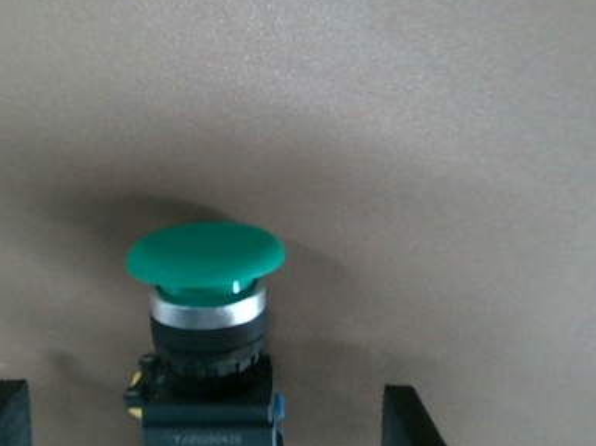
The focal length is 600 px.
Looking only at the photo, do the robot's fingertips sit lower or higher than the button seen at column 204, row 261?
lower
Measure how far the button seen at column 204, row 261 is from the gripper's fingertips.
~48 mm
